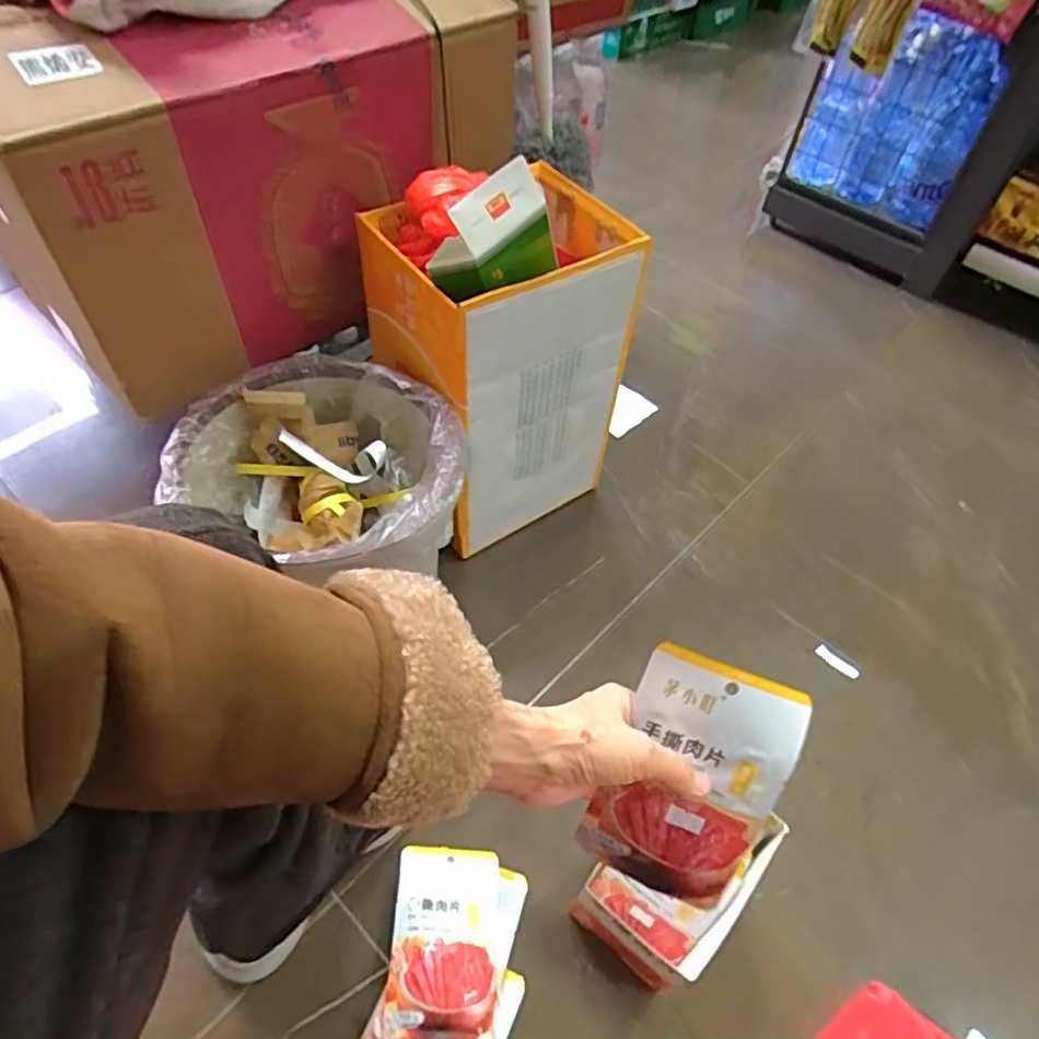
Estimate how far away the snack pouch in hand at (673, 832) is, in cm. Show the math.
Endpoints: (740, 669), (649, 887)
Real size ≈ 14.4 cm
Size in pixels = √((740 − 649)² + (887 − 669)²) = 236 px
Focal length ≈ 690 px
Distance = focal length × real size ÷ size in pixels = 690 × 14.4 ÷ 236 = 42.1 cm
